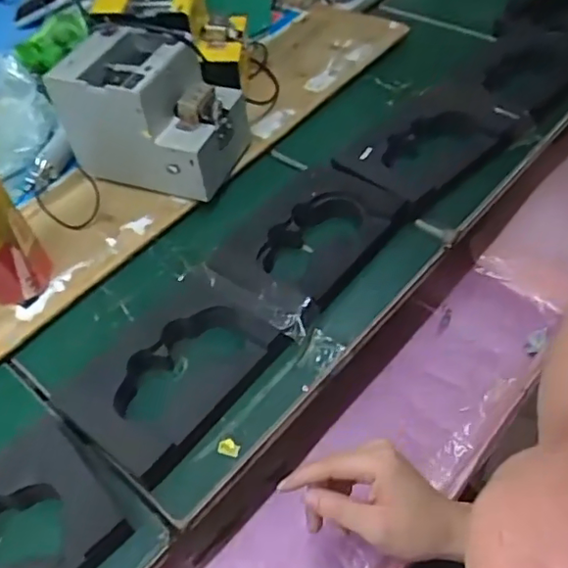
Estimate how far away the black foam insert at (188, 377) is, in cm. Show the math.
Edges: (281, 293), (116, 459)
Real size ≈ 22.1 cm
Size in the image = √((281 − 116)² + (459 − 293)²) = 234 px
Focal length ≈ 590 px
Depth = focal length × real size ÷ size in the image = 590 × 22.1 ÷ 234 = 55.7 cm
